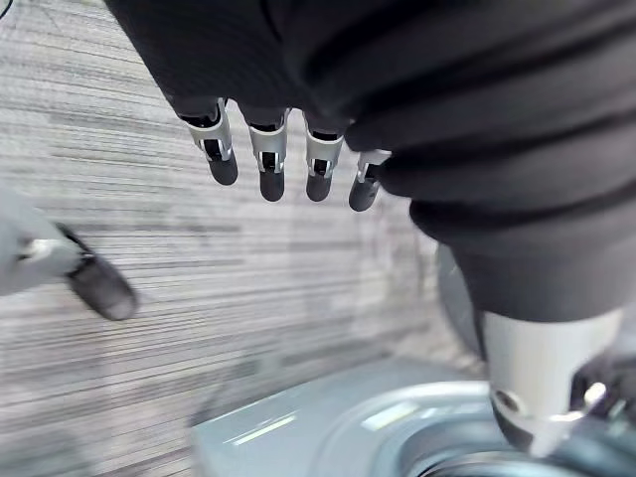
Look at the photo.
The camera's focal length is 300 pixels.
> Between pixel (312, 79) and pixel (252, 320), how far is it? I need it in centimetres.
Around 56.7 centimetres.
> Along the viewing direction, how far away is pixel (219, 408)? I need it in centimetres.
About 53.1 centimetres from the camera.
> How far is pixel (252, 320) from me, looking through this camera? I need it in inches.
Estimated at 22.9 inches.
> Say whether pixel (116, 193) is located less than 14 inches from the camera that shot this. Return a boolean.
False
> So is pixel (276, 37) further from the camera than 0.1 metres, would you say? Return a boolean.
False
